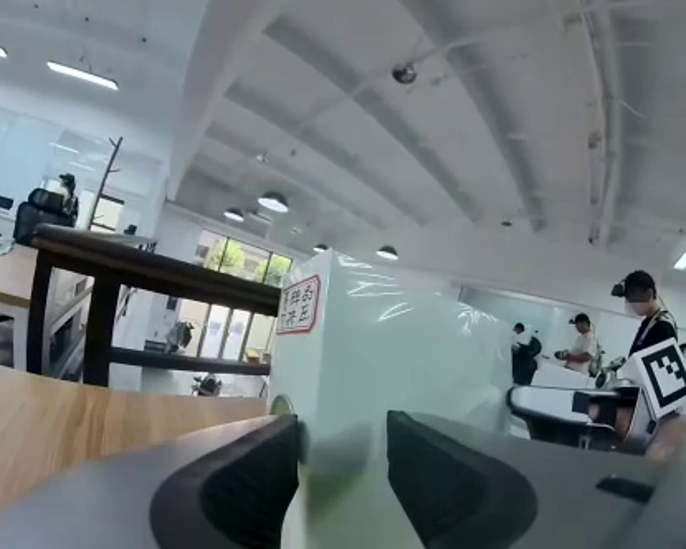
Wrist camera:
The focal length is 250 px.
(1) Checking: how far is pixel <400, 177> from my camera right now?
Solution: It's roughly 532.0 cm from the lens.
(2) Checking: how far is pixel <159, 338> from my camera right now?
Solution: It's roughly 692.3 cm from the lens.
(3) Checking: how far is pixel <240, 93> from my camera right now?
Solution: It's roughly 362.3 cm from the lens.
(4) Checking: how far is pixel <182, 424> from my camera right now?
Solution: It's roughly 36.1 cm from the lens.
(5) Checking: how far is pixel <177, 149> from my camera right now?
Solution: It's roughly 291.0 cm from the lens.
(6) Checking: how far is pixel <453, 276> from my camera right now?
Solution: It's roughly 623.5 cm from the lens.
